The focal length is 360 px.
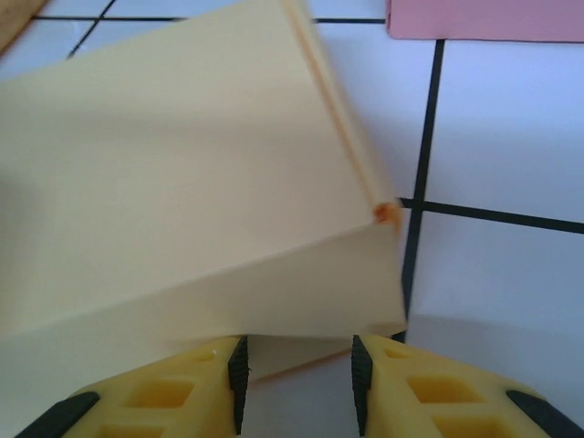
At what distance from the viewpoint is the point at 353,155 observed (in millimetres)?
88

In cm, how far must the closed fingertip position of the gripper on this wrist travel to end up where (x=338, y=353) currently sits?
1.8

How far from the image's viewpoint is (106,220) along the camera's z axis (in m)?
0.09

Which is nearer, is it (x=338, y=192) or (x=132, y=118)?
(x=338, y=192)

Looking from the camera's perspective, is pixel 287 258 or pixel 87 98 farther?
pixel 87 98

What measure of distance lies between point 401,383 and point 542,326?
61 mm

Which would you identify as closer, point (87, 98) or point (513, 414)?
point (513, 414)

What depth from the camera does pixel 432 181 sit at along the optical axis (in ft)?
0.42

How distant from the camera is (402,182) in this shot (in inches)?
5.10

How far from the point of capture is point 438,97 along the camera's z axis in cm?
14.5

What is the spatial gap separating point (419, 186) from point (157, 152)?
8.7cm

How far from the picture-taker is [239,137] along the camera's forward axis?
0.318ft

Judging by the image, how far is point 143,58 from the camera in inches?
4.86

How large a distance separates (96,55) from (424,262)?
137 millimetres

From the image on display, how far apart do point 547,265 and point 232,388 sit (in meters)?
0.10

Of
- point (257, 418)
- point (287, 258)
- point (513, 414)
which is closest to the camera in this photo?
point (513, 414)

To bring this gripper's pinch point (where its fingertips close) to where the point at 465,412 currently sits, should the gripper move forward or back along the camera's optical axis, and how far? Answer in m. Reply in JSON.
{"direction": "back", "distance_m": 0.036}

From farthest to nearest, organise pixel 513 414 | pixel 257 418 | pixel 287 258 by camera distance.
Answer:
1. pixel 257 418
2. pixel 287 258
3. pixel 513 414

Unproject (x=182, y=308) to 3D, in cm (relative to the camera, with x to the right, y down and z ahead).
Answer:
(-2.6, 2.0, 8.4)

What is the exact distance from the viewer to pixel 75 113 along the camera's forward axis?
0.12 metres

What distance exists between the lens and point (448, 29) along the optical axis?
0.15 metres

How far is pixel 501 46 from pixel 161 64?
5.45 inches

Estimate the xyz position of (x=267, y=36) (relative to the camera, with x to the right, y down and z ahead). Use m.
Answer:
(-0.008, -0.061, 0.116)

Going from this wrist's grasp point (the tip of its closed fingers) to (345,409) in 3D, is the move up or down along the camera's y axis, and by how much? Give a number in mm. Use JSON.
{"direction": "down", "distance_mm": 17}

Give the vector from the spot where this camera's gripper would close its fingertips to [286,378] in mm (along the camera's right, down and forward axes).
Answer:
(-3, 11, 13)

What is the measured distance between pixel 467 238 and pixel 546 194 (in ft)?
0.10

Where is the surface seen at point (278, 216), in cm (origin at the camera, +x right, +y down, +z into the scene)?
(-0.3, -0.1, 8.3)
